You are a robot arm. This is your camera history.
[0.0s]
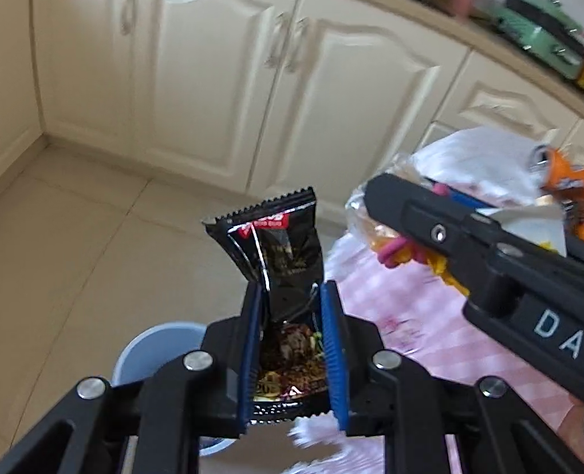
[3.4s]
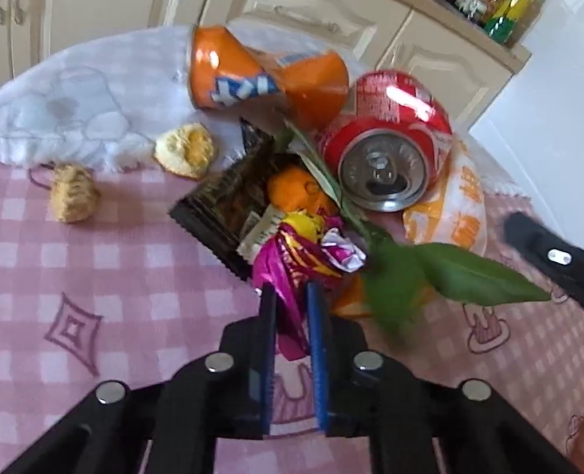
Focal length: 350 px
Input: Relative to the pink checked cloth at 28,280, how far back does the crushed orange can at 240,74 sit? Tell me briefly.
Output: My estimate is 2.2 inches.
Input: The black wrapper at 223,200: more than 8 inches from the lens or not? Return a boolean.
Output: False
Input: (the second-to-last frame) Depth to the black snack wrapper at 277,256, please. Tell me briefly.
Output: The black snack wrapper at 277,256 sits about 5.2 inches away.
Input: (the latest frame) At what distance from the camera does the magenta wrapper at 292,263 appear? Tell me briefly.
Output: 5.0 inches, roughly.
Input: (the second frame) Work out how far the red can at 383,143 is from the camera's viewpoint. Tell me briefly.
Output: Estimated at 7.1 inches.
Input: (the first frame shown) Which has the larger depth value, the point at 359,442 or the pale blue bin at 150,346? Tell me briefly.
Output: The more distant is the pale blue bin at 150,346.
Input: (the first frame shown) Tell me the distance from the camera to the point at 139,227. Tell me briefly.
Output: That's 40.3 inches.
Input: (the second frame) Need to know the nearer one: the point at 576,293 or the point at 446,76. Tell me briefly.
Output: Looks like the point at 576,293.
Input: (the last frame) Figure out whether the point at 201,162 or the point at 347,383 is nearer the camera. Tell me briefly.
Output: Closer: the point at 347,383
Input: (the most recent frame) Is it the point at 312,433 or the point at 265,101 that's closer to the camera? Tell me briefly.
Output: The point at 312,433 is nearer.
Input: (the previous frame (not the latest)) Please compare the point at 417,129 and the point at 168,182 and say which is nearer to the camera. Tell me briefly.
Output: The point at 417,129 sits closer.
